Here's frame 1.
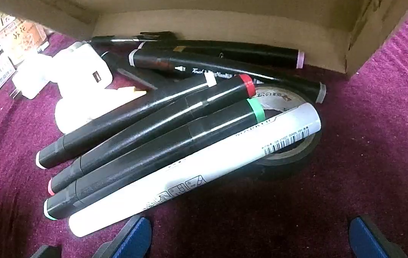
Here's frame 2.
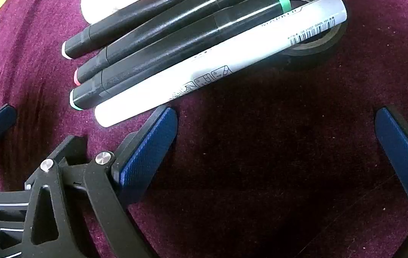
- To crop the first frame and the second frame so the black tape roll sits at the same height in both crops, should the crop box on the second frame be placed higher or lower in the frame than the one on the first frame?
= higher
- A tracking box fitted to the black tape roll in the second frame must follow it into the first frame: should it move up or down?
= down
